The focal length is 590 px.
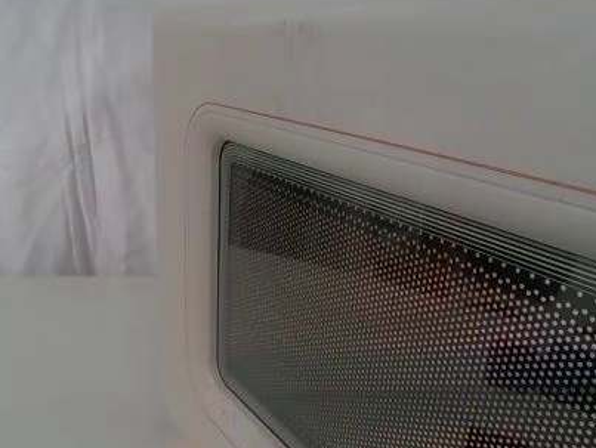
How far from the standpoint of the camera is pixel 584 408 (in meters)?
0.166

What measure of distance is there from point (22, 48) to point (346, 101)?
519 mm

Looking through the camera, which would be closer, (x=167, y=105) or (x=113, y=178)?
(x=167, y=105)

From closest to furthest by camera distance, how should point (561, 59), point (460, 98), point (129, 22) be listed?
point (561, 59)
point (460, 98)
point (129, 22)

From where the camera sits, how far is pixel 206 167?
280mm

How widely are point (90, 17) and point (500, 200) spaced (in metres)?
0.557

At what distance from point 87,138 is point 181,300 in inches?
14.75

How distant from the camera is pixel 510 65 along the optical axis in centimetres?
15.0

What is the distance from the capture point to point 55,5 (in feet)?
1.953

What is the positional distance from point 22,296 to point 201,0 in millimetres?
354

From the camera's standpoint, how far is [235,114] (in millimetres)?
250

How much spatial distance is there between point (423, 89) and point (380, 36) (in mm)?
23

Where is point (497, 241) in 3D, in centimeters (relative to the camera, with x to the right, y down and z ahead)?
(5.8, 0.6, 17.6)

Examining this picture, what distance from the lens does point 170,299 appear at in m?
0.331

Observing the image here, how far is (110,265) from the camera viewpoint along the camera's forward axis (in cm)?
66.9

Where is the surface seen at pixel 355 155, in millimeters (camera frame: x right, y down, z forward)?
(19, -22, 198)

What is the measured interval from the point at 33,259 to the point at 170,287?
1.306 feet

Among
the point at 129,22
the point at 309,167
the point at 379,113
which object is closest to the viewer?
the point at 379,113

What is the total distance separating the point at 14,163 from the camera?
62.2 centimetres

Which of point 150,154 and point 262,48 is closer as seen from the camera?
point 262,48

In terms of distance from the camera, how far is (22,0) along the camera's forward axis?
58.9 centimetres

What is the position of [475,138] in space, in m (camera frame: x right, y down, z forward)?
(0.047, -0.022, 0.161)

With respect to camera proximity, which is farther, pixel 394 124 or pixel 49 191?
pixel 49 191
